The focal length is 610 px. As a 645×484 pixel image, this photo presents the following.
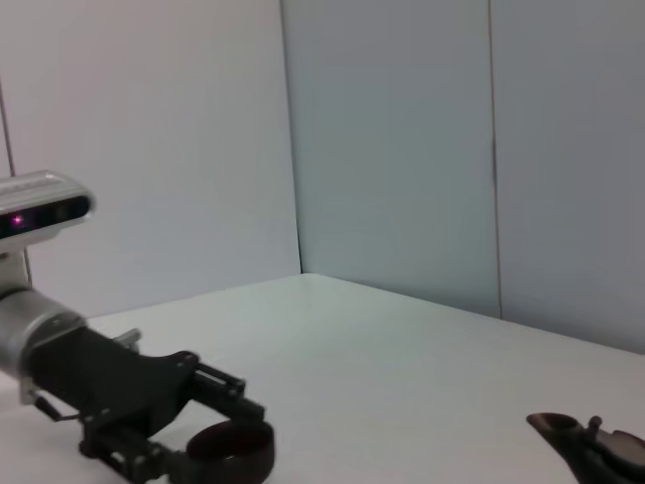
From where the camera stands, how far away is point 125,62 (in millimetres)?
804

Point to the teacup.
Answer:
(237, 452)

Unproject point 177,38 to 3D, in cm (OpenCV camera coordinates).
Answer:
(-20.7, -28.0, 84.0)

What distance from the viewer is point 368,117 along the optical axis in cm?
82.2

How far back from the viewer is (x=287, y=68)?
0.942m

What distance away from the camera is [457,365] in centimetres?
56.5

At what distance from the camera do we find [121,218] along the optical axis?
82.8 cm

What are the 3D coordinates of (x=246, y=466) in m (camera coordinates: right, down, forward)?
(-0.049, 0.132, 0.365)

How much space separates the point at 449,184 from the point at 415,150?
66 mm

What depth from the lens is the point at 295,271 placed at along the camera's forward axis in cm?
100.6

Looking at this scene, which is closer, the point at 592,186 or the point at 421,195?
the point at 592,186

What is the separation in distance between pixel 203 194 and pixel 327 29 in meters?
0.291

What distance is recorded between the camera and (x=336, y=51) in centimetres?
84.8

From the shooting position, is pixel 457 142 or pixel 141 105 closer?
pixel 457 142

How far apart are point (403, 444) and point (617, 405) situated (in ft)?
0.557

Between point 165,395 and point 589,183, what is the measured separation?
1.455 feet

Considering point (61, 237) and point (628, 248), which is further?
point (61, 237)

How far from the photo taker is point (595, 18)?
1.832 ft
